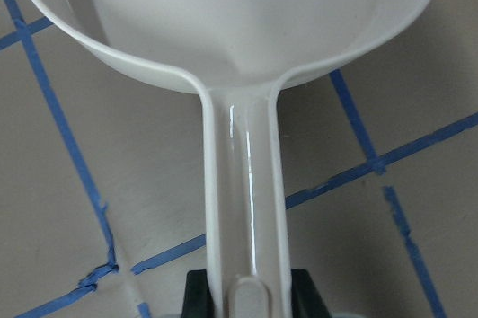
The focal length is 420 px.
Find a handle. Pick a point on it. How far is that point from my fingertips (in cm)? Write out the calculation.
Where the fingertips would meet: pixel (247, 296), depth ≈ 16.0 cm
Handle: pixel (247, 246), depth ≈ 15.5 cm
Forward = object depth - fingertip depth = 15.5 - 16.0 = -0.5 cm
Right of the fingertips ≈ -0.1 cm
Down from the fingertips ≈ -2.1 cm
Straight-line distance = sqrt(forward^2 + right^2 + down^2) = sqrt((-0.5)^2 + (-0.1)^2 + (-2.1)^2) = 2.2 cm
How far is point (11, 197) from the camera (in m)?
0.384
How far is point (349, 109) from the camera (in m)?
0.368
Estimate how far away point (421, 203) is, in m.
0.366
